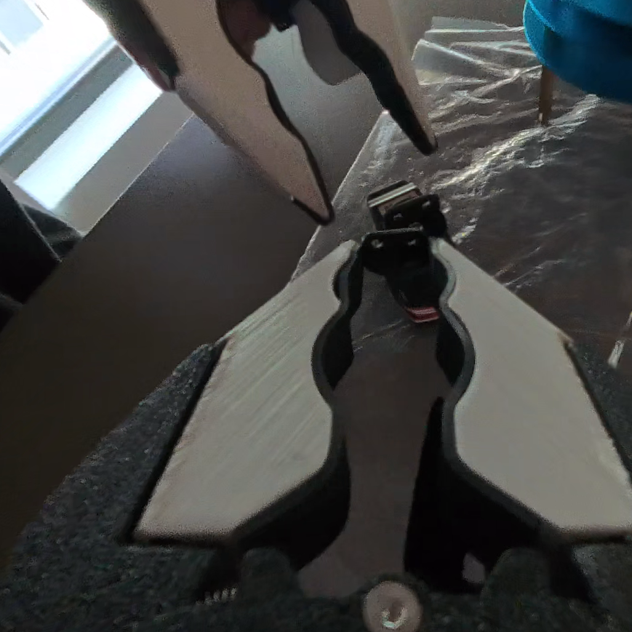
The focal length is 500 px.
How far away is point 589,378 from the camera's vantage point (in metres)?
0.08

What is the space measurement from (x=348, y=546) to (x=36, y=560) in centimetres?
11.8

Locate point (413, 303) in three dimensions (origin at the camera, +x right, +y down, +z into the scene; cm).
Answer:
(3.7, -0.5, 17.6)

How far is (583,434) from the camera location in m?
0.07

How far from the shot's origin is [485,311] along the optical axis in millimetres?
99

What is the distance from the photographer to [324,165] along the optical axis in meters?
0.26

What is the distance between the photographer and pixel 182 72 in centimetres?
15.9

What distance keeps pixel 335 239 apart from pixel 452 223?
54mm

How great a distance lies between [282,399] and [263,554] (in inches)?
1.04

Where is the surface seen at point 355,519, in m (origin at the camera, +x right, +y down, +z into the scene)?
(0.015, 0.068, 0.170)

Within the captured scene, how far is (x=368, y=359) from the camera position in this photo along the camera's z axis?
195mm

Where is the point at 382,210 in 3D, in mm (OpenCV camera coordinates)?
(25, -38, 176)

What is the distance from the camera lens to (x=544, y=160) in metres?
0.21

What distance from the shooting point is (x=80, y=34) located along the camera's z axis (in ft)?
6.25

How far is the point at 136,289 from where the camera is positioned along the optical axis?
254 mm
